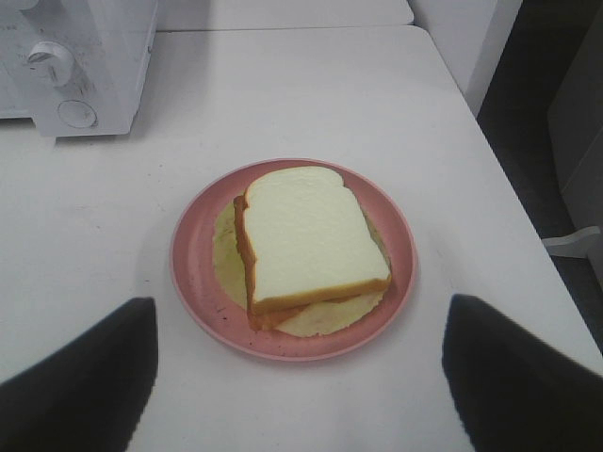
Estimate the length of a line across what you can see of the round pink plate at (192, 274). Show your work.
Physical size ≈ 20.4 cm
Edges: (172, 260), (417, 260)
Size in pixels = 417 − 172 = 245 px
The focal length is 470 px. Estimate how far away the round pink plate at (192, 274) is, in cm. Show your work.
Depth = focal length × physical size ÷ size in pixels = 470 × 20.4 ÷ 245 = 39.1 cm
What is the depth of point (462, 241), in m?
0.441
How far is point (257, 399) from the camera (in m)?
0.343
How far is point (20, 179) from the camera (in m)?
0.485
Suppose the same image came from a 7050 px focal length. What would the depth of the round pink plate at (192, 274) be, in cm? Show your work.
Depth = focal length × physical size ÷ size in pixels = 7050 × 20.4 ÷ 245 = 587.0 cm
